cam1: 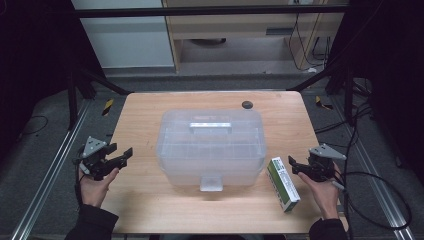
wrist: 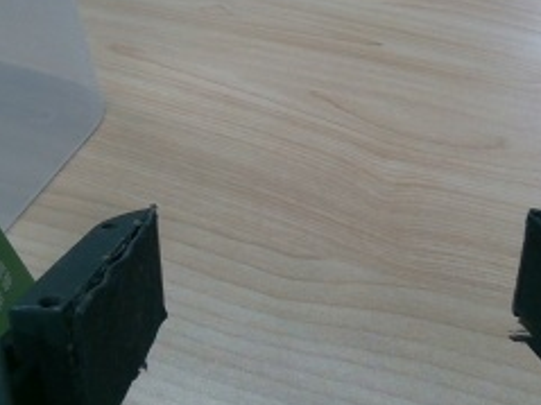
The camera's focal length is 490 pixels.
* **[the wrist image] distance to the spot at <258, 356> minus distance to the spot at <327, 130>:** -2.8 inches
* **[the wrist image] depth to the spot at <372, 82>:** 10.2 inches
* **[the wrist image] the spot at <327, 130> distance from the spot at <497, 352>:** 4.8 inches
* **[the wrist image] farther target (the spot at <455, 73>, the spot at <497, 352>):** the spot at <455, 73>
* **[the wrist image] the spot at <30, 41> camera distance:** 7.2 inches
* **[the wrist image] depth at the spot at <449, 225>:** 7.8 inches
